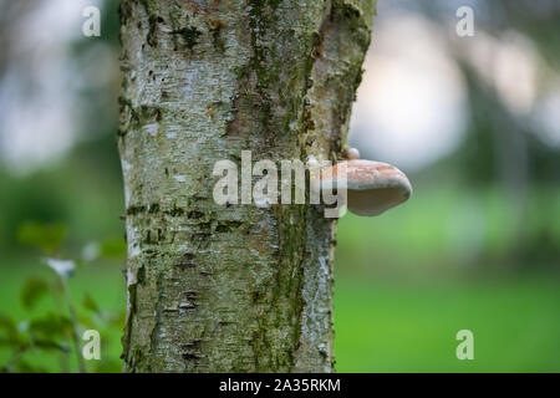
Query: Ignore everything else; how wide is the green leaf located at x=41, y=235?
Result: Maybe 35 millimetres.
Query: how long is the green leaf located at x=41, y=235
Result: Approximately 62 millimetres.
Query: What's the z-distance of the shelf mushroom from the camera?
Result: The camera is 860 millimetres from the shelf mushroom.
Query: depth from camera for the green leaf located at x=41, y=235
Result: Somewhere near 1007 millimetres.
